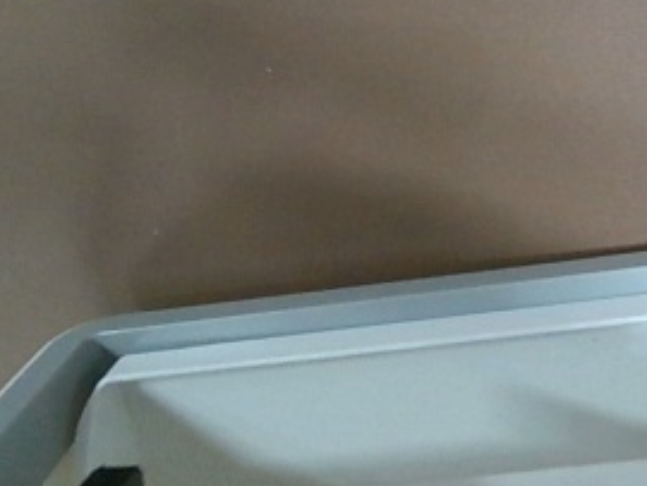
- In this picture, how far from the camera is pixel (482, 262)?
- 10.1 inches.
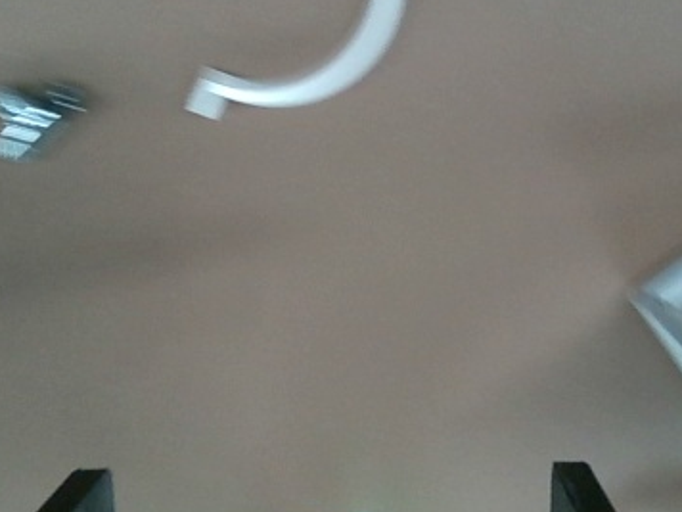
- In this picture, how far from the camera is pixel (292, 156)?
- 19.9 inches.
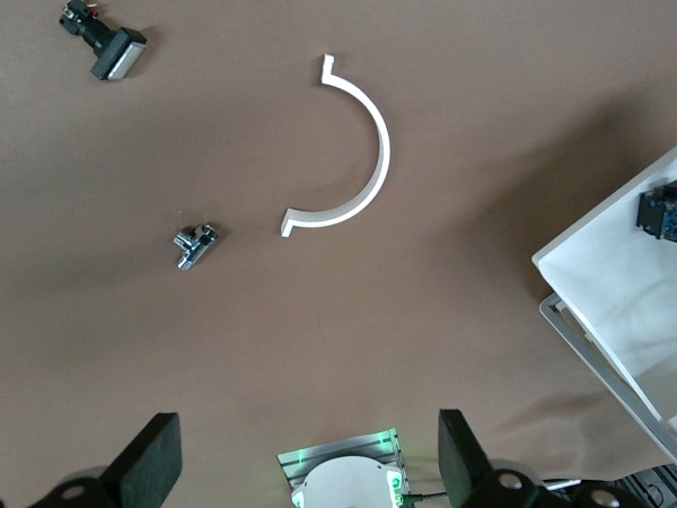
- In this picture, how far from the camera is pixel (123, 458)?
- 4.7 inches.
